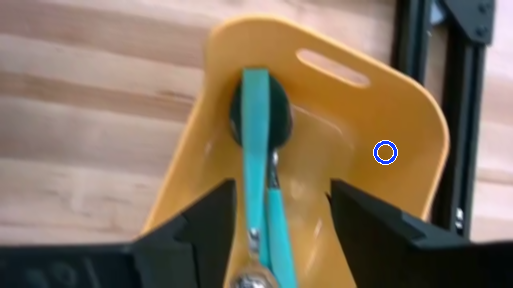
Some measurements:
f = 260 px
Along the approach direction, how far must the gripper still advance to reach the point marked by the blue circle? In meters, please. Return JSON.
{"result_m": 0.075}
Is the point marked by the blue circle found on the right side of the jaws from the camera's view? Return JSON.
{"result": true}
